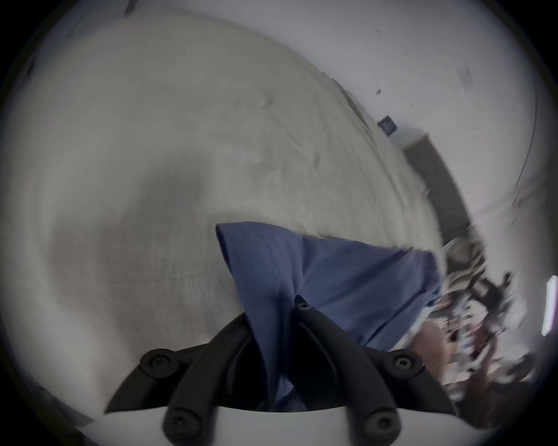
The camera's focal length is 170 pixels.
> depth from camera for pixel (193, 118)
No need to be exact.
0.12 metres
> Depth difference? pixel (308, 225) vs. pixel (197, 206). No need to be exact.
0.05 metres
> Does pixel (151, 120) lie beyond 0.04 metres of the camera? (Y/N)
Y
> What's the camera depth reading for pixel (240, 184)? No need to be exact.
0.13 metres
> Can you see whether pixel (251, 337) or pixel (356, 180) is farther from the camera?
pixel (356, 180)
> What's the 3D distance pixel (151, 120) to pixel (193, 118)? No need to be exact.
0.04 metres
